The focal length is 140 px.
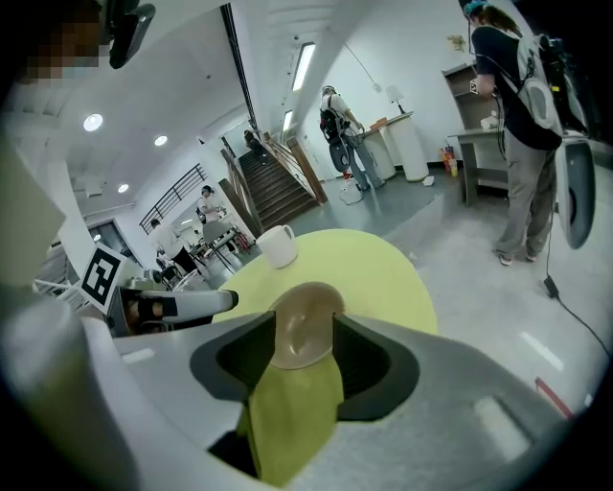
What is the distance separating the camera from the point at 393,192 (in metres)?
1.453

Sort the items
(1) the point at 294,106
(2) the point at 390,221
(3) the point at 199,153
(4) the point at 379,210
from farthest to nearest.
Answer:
(1) the point at 294,106
(3) the point at 199,153
(4) the point at 379,210
(2) the point at 390,221

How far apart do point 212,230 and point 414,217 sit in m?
2.314

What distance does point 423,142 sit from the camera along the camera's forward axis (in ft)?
3.976

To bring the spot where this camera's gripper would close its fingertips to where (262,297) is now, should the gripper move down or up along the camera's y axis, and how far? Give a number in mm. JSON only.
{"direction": "down", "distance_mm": 74}

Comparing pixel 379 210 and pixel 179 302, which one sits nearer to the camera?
pixel 179 302

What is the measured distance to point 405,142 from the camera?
3.773 feet

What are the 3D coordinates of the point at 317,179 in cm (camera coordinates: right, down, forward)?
(23.0, -105.3, 235.5)

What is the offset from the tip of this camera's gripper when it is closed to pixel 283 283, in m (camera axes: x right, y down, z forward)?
(-0.038, 0.041, 0.207)

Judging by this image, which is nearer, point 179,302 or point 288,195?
point 179,302

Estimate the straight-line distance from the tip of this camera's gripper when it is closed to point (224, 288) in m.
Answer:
0.463

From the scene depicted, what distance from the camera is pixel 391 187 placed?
1579 millimetres

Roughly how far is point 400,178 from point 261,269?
209.0 centimetres

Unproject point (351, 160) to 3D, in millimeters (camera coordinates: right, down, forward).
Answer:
(637, -1093, 1759)

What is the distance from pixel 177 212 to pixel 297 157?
5.767 metres

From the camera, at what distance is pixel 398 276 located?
0.607 feet

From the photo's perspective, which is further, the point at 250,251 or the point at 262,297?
the point at 250,251

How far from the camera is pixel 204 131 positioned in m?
4.543

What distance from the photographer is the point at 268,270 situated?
1.317ft

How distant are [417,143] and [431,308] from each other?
1796 mm

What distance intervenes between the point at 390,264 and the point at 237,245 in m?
2.882

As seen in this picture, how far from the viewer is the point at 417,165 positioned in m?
1.214

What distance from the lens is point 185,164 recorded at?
179.60 inches

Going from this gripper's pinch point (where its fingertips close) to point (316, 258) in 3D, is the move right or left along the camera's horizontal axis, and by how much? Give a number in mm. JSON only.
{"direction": "right", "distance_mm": 36}

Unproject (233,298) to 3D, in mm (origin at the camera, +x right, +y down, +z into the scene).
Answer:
(-80, 65, 147)

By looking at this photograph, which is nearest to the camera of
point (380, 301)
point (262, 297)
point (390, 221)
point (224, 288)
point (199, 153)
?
point (380, 301)

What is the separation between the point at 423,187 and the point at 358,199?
0.802 metres
